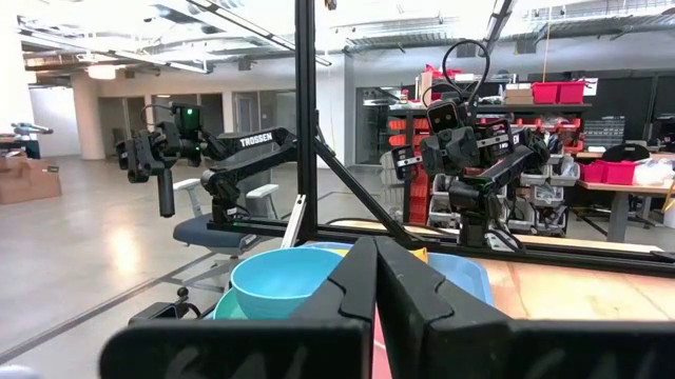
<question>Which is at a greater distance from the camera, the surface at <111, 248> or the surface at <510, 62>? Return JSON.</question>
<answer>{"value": "surface at <510, 62>"}</answer>
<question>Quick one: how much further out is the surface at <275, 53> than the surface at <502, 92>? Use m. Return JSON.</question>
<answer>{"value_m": 2.85}</answer>
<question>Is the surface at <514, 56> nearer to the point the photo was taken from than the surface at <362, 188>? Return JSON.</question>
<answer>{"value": false}</answer>
